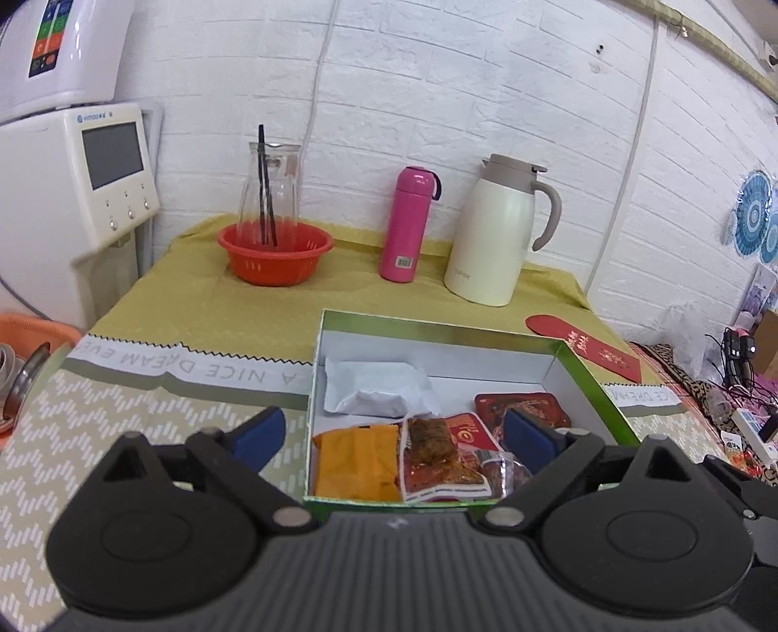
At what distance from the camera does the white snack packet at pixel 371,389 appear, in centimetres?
32.1
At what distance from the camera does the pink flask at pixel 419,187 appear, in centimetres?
56.1
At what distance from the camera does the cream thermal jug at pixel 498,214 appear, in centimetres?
56.3
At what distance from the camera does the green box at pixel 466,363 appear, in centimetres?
39.5
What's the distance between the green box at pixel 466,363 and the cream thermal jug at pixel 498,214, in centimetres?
29.4
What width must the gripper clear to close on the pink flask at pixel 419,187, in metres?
0.061
